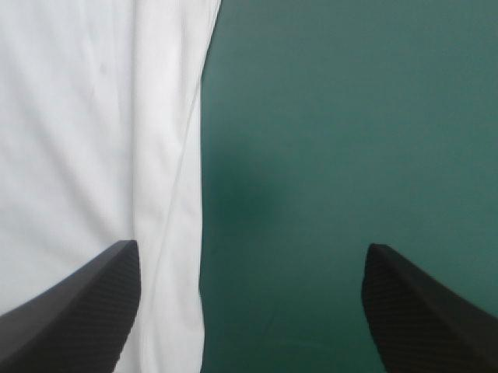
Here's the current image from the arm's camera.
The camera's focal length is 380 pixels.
**in gripper-cam coordinates, is the cloth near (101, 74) an up move or a down move? Tell me briefly.**
Needs to go up.

**Does aligning the hand with the cloth involve moving right?**
no

**How much approach distance remains between the fingertips and the cloth, in inches? Tell me briefly.**
About 5.8 inches, forward only.

